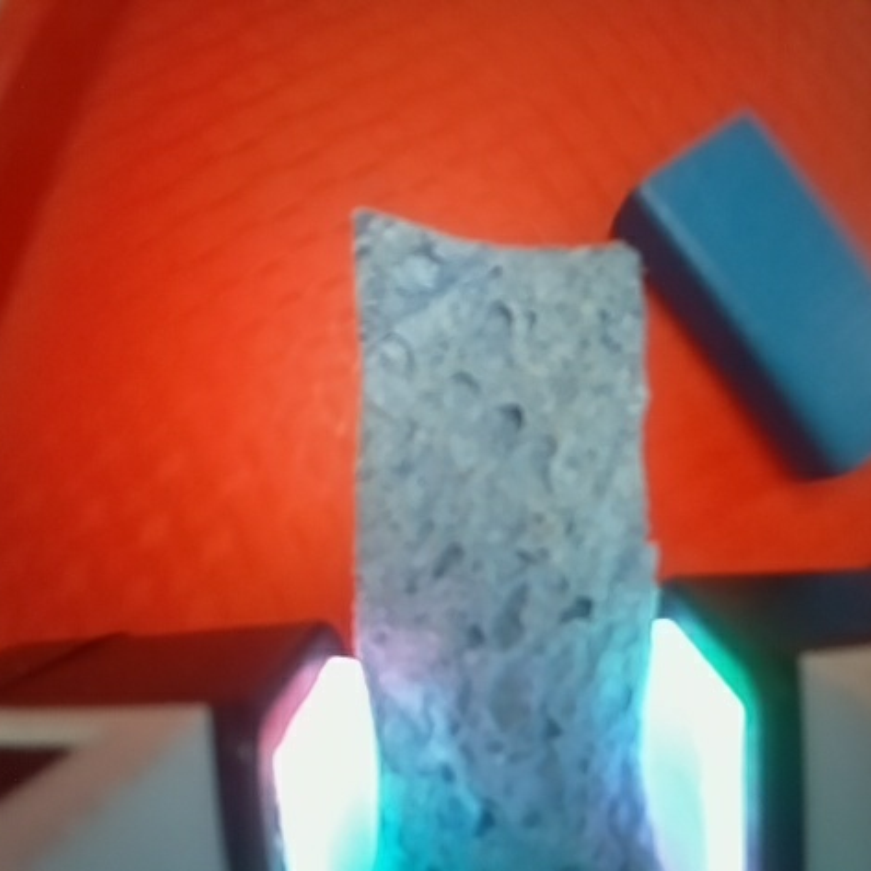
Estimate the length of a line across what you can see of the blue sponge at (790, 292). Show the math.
Physical size ≈ 3.0 cm
Edge pixels: (709, 355), (851, 247)
Apparent size = √((851 − 709)² + (355 − 247)²) = 178 px
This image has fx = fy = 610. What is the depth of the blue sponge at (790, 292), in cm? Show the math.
Depth = focal length × physical size / apparent size = 610 × 3.0 / 178 = 10.3 cm
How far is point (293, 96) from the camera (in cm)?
10.9
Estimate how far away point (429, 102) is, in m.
0.11
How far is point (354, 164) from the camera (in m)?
0.11
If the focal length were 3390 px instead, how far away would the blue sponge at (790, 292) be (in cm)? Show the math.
Depth = focal length × physical size / apparent size = 3390 × 3.0 / 178 = 57.1 cm
